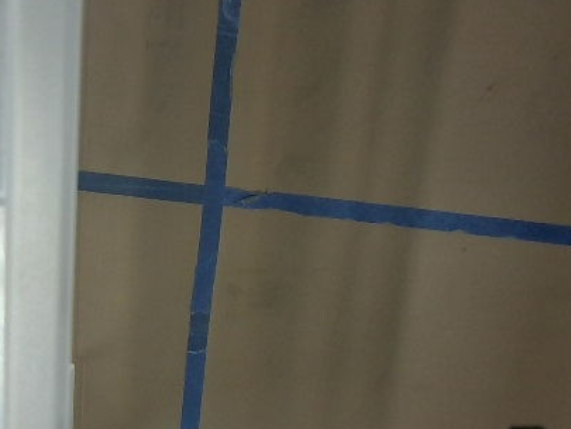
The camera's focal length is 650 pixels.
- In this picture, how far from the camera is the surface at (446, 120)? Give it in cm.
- About 31.1 cm
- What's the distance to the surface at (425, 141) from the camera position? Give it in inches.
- About 12.3 in
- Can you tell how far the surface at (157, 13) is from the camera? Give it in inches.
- About 11.6 in
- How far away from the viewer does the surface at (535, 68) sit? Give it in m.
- About 0.306 m
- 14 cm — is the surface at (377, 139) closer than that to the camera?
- No
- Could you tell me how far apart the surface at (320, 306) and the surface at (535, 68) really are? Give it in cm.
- About 15.3 cm
